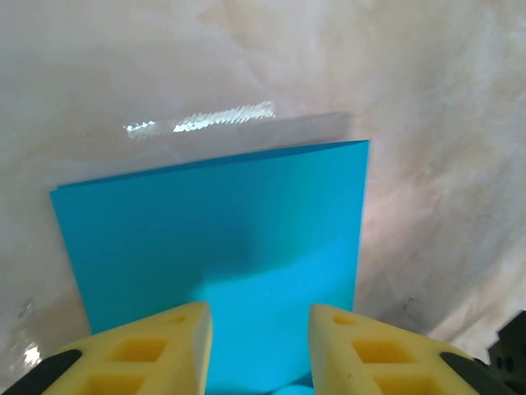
The along-axis distance from the fingertips to the blue paper at (249,234) works out to 0.8 inches.
To aim the arm at the blue paper at (249,234), jog it 0.1 inches left and 0.7 inches up.
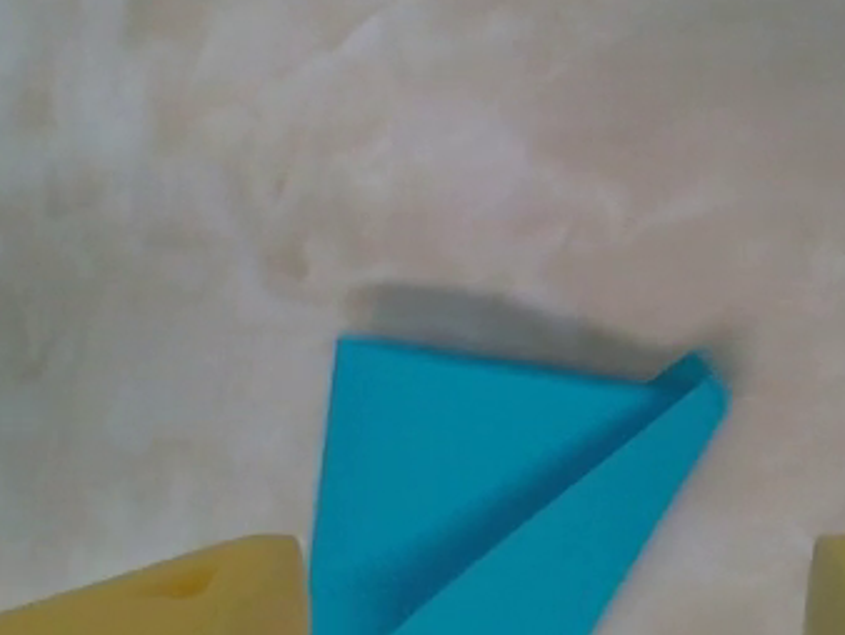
The along-axis distance from the fingertips to the blue paper at (493,493) works out to 3.4 inches.
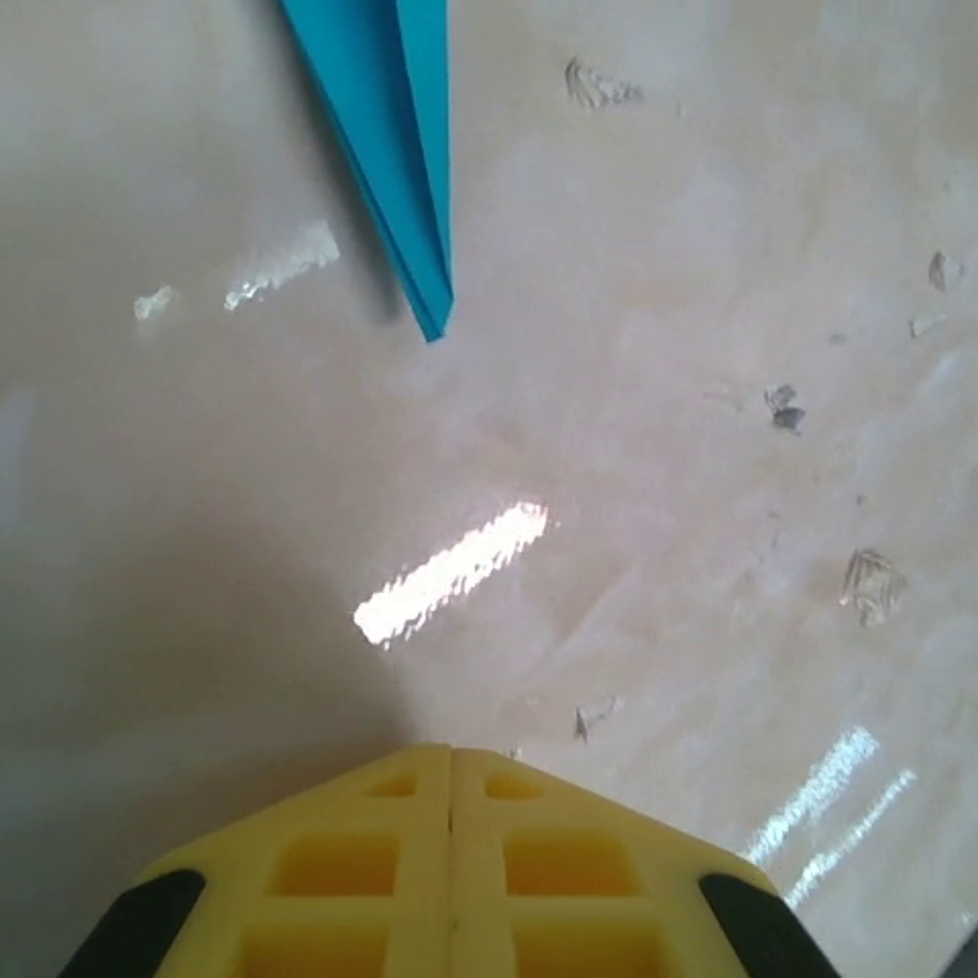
The along-axis distance from the fingertips to the blue paper at (373,51) works out to 0.8 inches.
